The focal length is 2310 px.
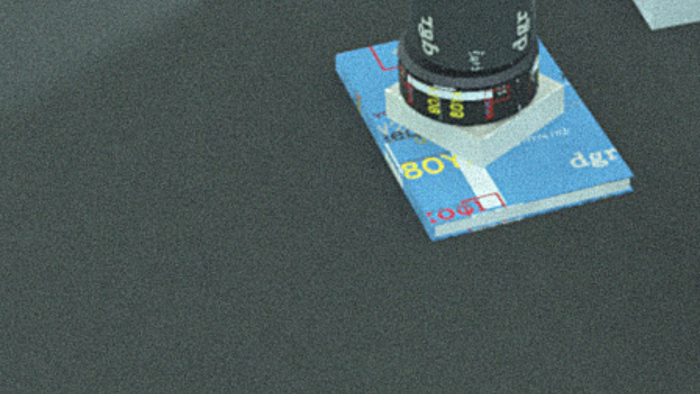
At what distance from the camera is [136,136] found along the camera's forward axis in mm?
1435

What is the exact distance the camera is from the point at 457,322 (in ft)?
4.213

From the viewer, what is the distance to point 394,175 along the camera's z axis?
4.563ft

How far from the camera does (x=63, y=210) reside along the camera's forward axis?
1.381 metres

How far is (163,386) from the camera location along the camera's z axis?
1256mm

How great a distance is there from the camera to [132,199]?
138.6cm

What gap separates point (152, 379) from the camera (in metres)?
1.262

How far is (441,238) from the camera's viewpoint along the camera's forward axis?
1342 mm
